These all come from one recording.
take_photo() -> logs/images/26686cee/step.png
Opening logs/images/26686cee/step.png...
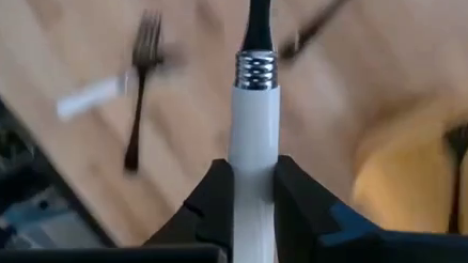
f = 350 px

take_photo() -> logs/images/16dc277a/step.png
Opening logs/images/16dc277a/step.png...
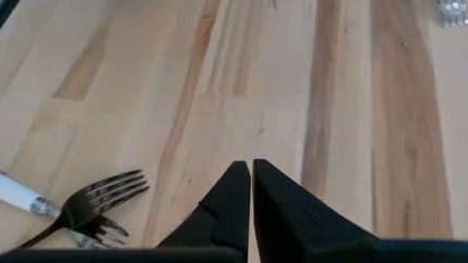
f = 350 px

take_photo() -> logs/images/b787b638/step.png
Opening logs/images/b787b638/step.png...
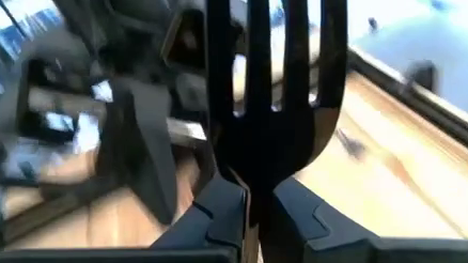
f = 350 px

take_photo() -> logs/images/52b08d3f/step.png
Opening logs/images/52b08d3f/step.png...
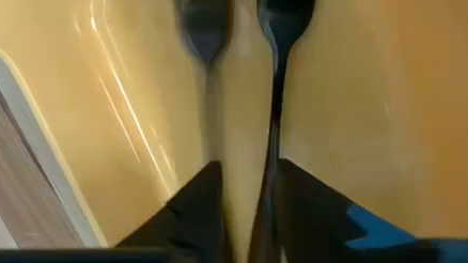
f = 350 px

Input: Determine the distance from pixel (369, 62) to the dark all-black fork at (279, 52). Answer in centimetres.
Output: Around 3.8 centimetres.
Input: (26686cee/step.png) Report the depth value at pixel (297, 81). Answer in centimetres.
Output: That's 33.0 centimetres.
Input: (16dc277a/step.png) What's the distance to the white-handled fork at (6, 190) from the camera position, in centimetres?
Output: I'd say 24.7 centimetres.
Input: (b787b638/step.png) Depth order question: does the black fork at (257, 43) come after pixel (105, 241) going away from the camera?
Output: No.
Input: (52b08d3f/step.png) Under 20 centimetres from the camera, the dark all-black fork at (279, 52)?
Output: Yes.
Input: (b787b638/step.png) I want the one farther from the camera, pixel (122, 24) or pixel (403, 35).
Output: Pixel (403, 35) is deeper.
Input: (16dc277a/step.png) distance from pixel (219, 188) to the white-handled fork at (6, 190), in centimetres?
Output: Best guess: 23.3 centimetres.
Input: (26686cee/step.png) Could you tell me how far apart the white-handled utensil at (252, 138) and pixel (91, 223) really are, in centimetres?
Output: Roughly 38.8 centimetres in a straight line.
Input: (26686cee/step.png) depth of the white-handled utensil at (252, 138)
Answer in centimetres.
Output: I'd estimate 9.8 centimetres.
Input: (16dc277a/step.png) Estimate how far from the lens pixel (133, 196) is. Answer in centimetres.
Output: The camera is 23.9 centimetres from pixel (133, 196).
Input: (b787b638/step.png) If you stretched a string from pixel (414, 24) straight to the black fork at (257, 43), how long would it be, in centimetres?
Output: About 248.5 centimetres.
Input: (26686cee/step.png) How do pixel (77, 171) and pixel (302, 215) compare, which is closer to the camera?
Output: Going with pixel (302, 215).
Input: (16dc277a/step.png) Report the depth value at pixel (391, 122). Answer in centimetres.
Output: 24.4 centimetres or so.
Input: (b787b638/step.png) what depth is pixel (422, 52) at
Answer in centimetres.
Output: Approximately 198.6 centimetres.
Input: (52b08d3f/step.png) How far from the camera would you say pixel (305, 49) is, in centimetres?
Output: That's 14.9 centimetres.
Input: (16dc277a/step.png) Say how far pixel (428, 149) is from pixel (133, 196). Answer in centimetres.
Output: Around 19.9 centimetres.
